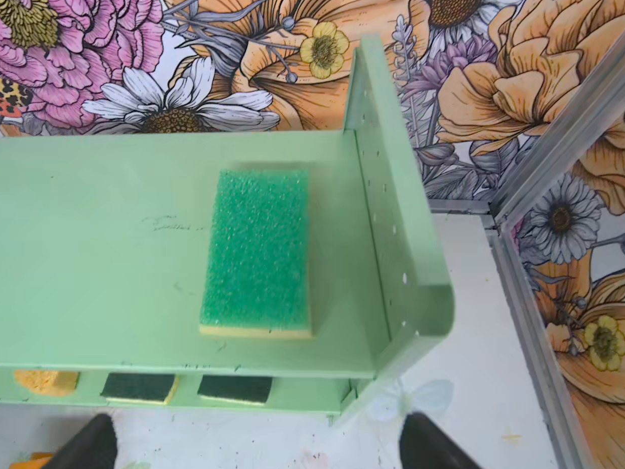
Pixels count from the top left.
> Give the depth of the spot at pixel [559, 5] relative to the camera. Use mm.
Estimated at 416 millimetres.
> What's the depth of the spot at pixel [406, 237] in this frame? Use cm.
Around 15.4 centimetres.
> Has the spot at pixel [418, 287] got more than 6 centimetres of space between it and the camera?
yes
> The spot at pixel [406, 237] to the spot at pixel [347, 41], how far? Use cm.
I get 35.0 centimetres.
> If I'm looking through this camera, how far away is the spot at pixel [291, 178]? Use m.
0.250 metres, roughly.
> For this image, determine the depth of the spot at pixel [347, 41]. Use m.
Its depth is about 0.426 metres.
